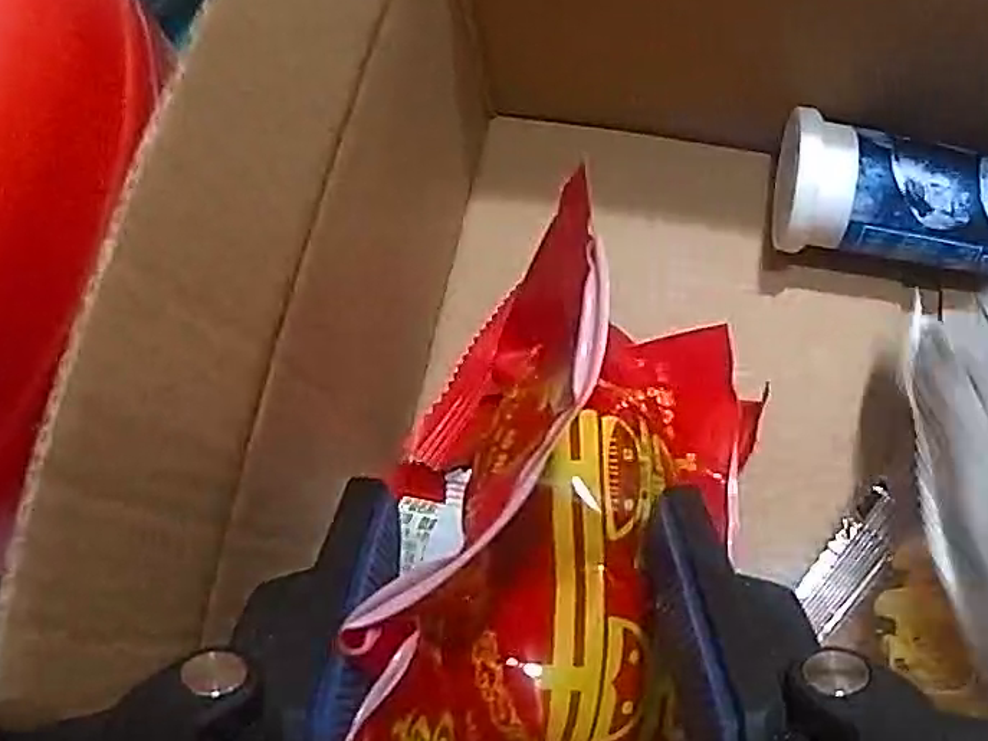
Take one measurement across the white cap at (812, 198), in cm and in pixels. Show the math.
Physical size ≈ 2.9 cm
Endpoints: (807, 246), (823, 116)
Size in pixels = √((823 − 807)² + (246 − 116)²) = 131 px
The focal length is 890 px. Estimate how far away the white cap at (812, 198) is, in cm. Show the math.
Depth = focal length × physical size ÷ size in pixels = 890 × 2.9 ÷ 131 = 19.7 cm
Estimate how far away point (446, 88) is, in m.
0.185
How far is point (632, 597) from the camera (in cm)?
10.8
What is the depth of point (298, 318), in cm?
13.3
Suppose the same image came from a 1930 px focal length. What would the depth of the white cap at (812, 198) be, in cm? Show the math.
Depth = focal length × physical size ÷ size in pixels = 1930 × 2.9 ÷ 131 = 42.7 cm
